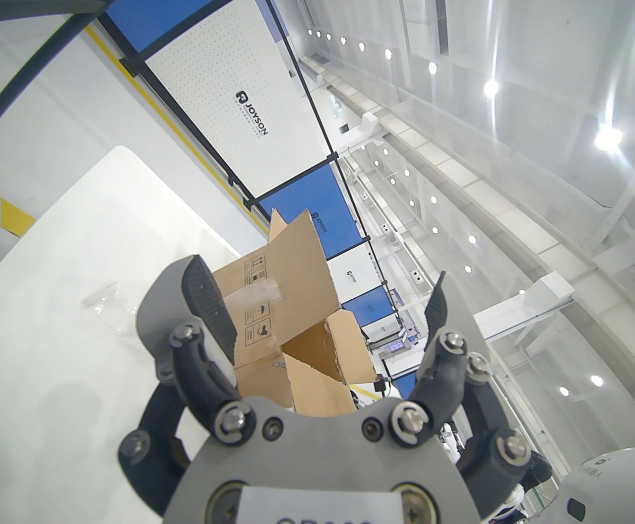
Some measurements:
Give me the depth of the spot at column 366, row 76. Measure in meters. Leave out the unit. 7.44
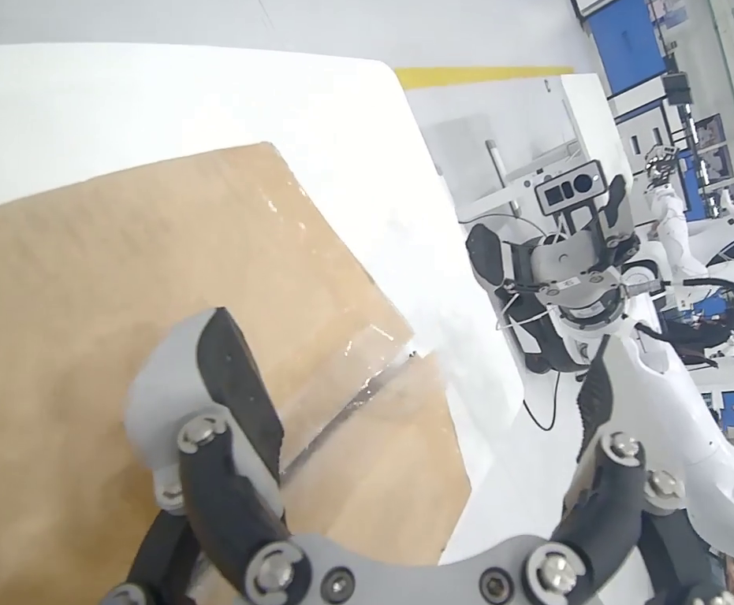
Give me the depth of the spot at column 152, row 281. Measure in meters. Leave out the unit. 0.14
